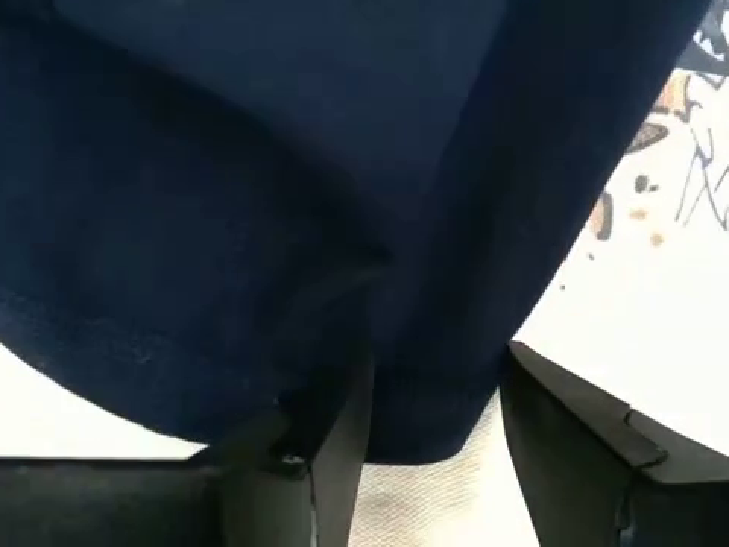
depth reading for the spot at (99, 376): 109 mm
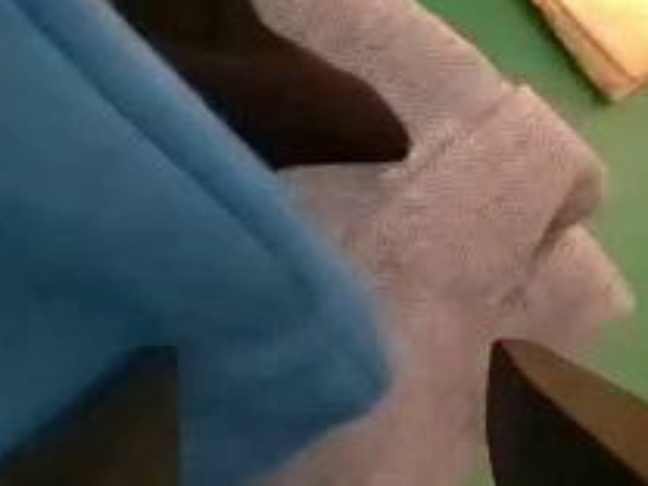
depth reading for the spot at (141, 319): 101 mm
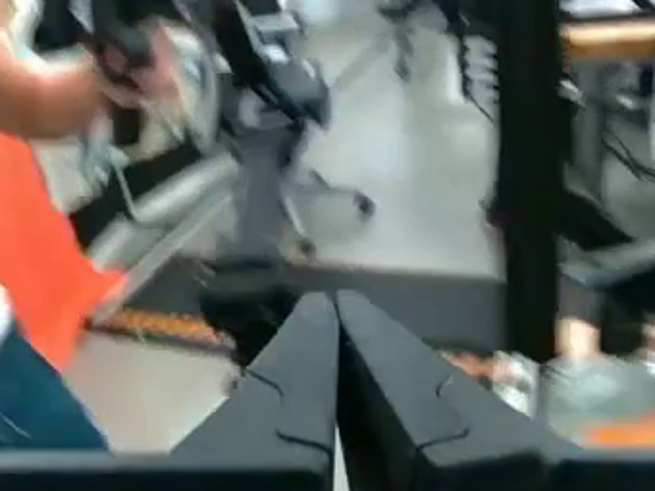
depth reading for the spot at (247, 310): 575 mm
